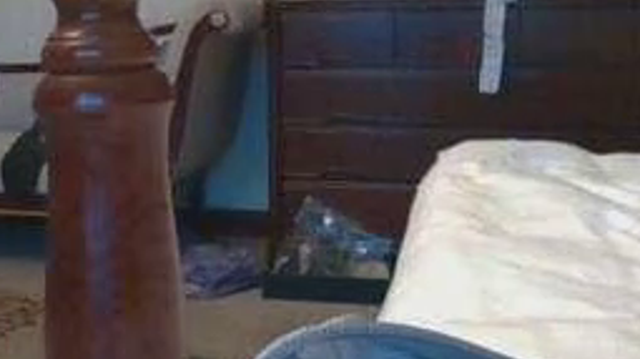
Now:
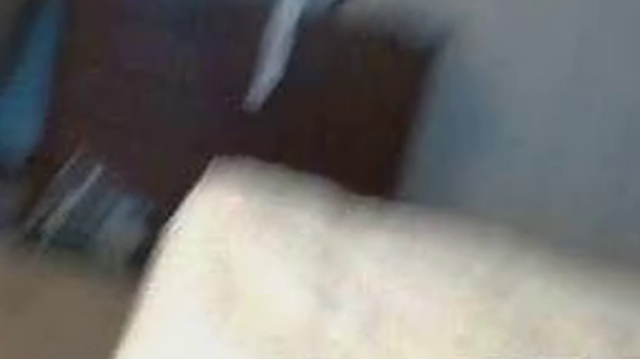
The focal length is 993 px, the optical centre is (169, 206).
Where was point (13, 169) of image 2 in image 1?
[251, 229]
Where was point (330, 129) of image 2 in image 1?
[565, 119]
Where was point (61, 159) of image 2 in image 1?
[295, 204]
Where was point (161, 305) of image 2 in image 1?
[419, 242]
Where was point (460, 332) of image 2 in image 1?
out of view
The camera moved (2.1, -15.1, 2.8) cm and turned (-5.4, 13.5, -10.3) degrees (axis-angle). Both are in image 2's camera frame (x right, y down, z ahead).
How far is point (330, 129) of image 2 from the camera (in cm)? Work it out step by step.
In image 1: (565, 119)
Lens distortion: small
Corrected for the turn = (565, 119) rotated by (5.4, -13.5, 10.3) degrees = (333, 81)
Parallax in y = 81 - 129 = -48 px
Pixels from centre = 81 - 206 = -125 px
Depth = (focal length * move down - pixels from centre * move ahead) / parallax = (993 * (-15.1) - (-125) * 2.8) / (-48) = (-14994.3 - (-350)) / (-48) = -14644.3 / (-48) = 305.1 cm
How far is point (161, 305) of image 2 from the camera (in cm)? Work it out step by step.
In image 1: (419, 242)
Lens distortion: small
Corrected for the turn = (419, 242) rotated by (5.4, -13.5, 10.3) degrees = (179, 171)
Parallax in y = 171 - 305 = -134 px
Pixels from centre = 171 - 206 = -35 px
Depth = (focal length * move down - pixels from centre * move ahead) / parallax = (993 * (-15.1) - (-35) * 2.8) / (-134) = (-14994.3 - (-98)) / (-134) = -14896.3 / (-134) = 111.2 cm
